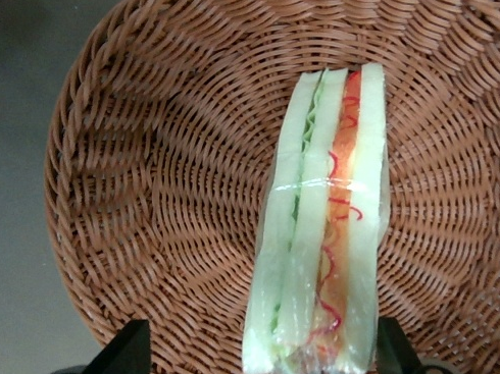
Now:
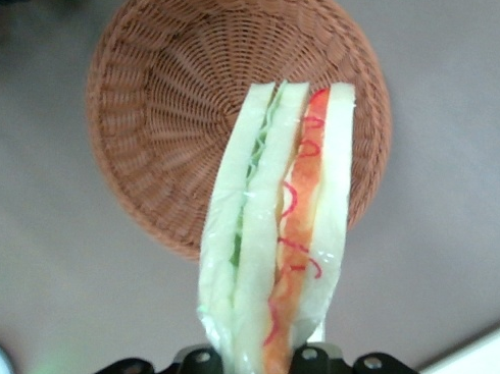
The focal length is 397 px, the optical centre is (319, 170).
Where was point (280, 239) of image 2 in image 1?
moved
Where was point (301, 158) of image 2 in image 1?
moved
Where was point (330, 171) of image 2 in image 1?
moved
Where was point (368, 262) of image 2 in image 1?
out of view
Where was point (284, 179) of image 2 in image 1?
moved
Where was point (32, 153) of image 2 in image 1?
out of view
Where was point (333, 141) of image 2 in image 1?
moved
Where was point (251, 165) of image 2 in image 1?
moved
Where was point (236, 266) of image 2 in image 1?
moved
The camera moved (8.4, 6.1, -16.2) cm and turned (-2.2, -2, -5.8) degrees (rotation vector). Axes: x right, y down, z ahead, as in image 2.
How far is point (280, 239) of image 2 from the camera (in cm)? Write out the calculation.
Same point in image 1: it moved, so can't triangulate
Depth by eye ~ 13.5 cm
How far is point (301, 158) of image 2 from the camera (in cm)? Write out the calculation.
Same point in image 1: it moved, so can't triangulate
Depth by eye ~ 15.2 cm
